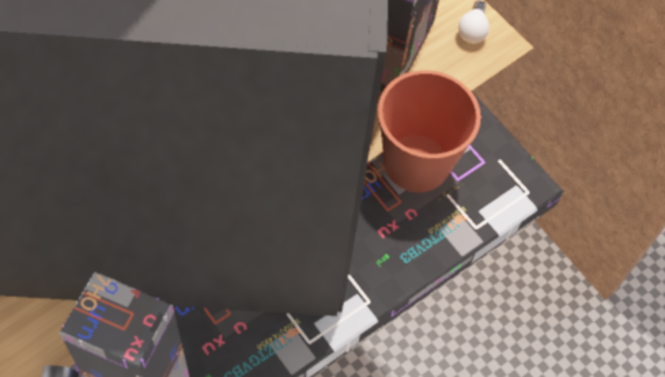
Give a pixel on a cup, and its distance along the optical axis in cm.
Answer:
(426, 127), 85.4 cm

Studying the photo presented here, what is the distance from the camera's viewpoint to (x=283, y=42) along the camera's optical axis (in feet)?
1.593

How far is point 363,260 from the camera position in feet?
2.670

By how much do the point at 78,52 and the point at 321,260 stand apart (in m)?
0.261

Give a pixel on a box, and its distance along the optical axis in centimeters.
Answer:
(131, 359), 56.8 centimeters

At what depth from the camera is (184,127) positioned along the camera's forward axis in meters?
0.550

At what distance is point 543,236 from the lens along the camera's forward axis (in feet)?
5.223

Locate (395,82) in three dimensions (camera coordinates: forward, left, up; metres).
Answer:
(0.797, -0.048, 0.082)

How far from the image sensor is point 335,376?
4.838 ft

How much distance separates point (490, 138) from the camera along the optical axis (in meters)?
0.871

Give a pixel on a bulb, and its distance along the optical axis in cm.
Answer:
[475, 23], 89.2 cm

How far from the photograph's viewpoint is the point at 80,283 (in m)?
0.756

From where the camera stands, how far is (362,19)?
49.4cm

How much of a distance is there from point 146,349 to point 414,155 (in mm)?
280

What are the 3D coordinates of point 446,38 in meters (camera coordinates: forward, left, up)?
(0.916, -0.102, 0.133)
